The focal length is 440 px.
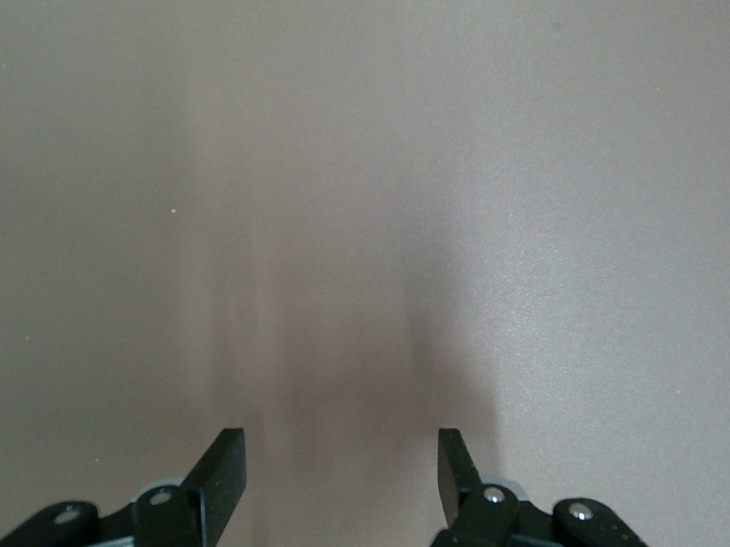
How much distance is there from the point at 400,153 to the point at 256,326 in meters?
0.097

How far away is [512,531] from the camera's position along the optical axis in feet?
0.331

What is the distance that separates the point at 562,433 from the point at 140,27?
0.260 metres

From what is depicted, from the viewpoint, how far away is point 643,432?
6.61 inches

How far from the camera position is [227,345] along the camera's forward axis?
0.634 ft

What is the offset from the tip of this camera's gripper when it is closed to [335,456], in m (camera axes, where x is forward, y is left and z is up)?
(0.019, 0.003, -0.012)

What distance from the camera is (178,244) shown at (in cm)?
19.9

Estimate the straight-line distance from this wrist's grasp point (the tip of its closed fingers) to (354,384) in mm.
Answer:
27

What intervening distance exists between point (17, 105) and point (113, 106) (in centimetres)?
5.1

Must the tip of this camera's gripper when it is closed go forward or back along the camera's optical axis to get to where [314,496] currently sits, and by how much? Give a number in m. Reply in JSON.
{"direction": "forward", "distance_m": 0.020}

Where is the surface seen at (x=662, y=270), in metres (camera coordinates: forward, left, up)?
(0.170, -0.114, 0.003)

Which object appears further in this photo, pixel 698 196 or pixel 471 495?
pixel 698 196

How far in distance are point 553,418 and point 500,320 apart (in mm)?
43

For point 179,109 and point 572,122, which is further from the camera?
point 179,109

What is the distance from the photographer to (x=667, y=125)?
17.3 centimetres

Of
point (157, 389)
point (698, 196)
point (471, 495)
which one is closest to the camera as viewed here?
point (471, 495)

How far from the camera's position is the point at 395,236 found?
0.186 meters

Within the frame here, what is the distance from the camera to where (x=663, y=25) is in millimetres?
175

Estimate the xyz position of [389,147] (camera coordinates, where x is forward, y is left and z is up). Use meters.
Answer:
(0.188, -0.009, 0.056)

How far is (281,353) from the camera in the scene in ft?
0.622

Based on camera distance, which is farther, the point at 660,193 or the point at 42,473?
the point at 42,473

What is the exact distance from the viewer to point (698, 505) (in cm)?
16.4

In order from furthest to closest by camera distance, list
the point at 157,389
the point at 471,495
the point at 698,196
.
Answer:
1. the point at 157,389
2. the point at 698,196
3. the point at 471,495

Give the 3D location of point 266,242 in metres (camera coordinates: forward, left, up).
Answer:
(0.194, 0.045, 0.016)

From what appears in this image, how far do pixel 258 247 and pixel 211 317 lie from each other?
1.46 inches

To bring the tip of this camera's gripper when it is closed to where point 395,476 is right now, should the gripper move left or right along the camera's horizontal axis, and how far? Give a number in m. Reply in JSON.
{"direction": "right", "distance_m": 0.021}

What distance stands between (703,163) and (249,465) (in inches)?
8.69
